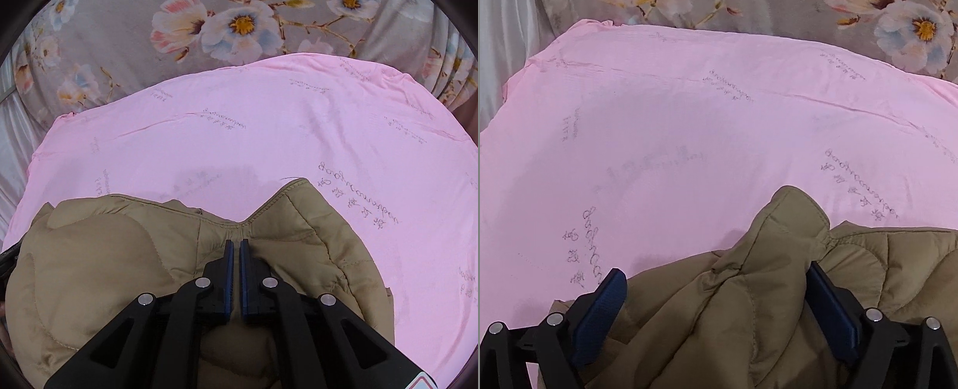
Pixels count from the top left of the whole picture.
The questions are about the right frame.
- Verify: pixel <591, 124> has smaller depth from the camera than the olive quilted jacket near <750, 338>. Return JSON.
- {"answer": false}
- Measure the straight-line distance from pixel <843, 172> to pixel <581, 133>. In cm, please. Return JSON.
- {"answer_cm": 28.3}
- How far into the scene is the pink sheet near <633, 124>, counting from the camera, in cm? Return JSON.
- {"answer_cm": 24.6}
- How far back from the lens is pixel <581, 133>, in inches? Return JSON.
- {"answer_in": 9.5}
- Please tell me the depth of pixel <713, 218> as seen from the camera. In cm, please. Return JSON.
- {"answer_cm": 16.4}
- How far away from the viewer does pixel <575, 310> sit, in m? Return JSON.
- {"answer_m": 0.072}
